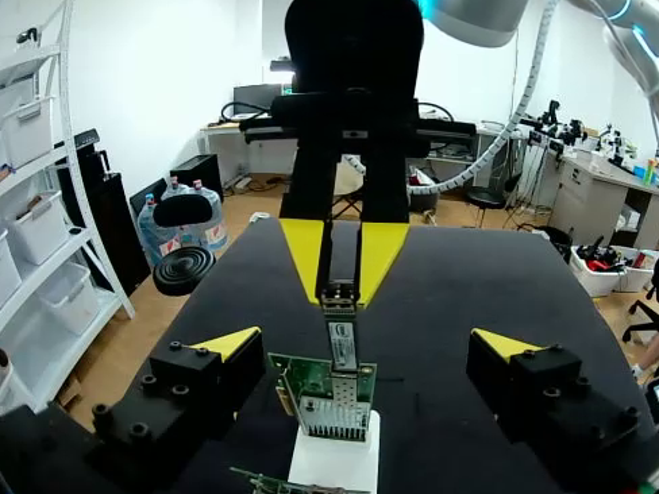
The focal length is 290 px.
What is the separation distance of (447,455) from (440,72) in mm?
2959

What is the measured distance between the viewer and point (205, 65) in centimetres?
222.5

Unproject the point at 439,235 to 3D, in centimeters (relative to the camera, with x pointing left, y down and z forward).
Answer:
(-22.5, -2.2, 55.1)

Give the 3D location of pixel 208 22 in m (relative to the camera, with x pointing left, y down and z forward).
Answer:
(1.316, -2.197, 1.998)

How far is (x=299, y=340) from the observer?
352mm

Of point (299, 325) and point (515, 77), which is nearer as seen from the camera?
point (299, 325)

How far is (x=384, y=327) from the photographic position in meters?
0.365

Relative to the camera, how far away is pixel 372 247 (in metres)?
0.141

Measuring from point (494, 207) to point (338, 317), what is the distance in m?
1.869

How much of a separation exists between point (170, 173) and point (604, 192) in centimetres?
321.8

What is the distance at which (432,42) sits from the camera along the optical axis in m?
2.100

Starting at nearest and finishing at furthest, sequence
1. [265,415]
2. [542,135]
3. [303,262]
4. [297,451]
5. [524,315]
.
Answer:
[303,262], [297,451], [265,415], [524,315], [542,135]

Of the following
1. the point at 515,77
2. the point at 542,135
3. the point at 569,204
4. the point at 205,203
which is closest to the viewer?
the point at 205,203

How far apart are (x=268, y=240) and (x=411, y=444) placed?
17.36 inches

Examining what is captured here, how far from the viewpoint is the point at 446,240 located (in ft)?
1.745

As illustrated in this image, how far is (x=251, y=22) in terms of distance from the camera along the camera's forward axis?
2353mm

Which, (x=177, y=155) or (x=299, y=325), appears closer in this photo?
(x=299, y=325)

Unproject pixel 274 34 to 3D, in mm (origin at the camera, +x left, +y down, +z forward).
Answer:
(675, -2271, 2412)

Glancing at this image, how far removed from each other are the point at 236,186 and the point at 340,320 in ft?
9.951

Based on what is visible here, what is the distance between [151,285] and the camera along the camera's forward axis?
1620 millimetres

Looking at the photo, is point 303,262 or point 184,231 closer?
point 303,262

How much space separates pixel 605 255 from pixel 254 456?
212.6 centimetres

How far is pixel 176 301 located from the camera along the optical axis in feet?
4.949
